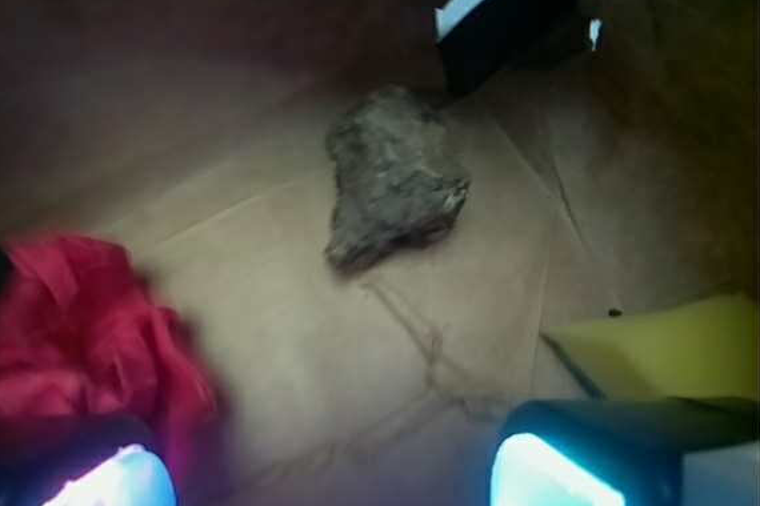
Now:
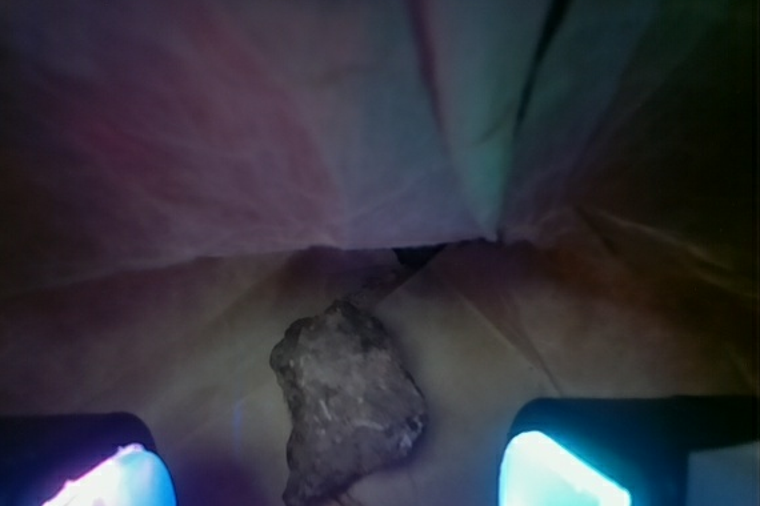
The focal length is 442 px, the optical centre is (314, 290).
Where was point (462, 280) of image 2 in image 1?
[501, 110]
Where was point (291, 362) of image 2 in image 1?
[357, 120]
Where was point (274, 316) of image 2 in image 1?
[325, 113]
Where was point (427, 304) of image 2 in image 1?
[466, 128]
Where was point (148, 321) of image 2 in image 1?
[211, 89]
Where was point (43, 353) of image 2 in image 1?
[110, 93]
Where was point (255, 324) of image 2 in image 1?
[307, 117]
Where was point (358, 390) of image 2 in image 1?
[417, 146]
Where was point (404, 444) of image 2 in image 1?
[449, 201]
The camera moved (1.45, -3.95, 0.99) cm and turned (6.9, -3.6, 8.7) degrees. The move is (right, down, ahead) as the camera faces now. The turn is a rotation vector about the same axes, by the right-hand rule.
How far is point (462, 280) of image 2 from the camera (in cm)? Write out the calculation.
Same point in image 1: (501, 110)
Lens distortion: small
Corrected for the turn = (501, 110) rotated by (-6.9, 3.6, -8.7) degrees = (500, 138)
Disparity in y = 138 − 280 = -142 px
Pixels from centre = 138 − 290 = -152 px
Depth = (focal length × move down − pixels from centre × move ahead) / disparity = (442 × (-3.95) − (-152) × 0.99) / (-142) = (-1745.9 − (-150.48)) / (-142) = -1595.42 / (-142) = 11.2 cm
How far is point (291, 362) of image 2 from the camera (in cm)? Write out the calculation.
Same point in image 1: (357, 120)
Lens distortion: small
Corrected for the turn = (357, 120) rotated by (-6.9, 3.6, -8.7) degrees = (361, 171)
Disparity in y = 171 − 362 = -191 px
Pixels from centre = 171 − 290 = -119 px
Depth = (focal length × move down − pixels from centre × move ahead) / disparity = (442 × (-3.95) − (-119) × 0.99) / (-191) = (-1745.9 − (-117.81)) / (-191) = -1628.09 / (-191) = 8.5 cm
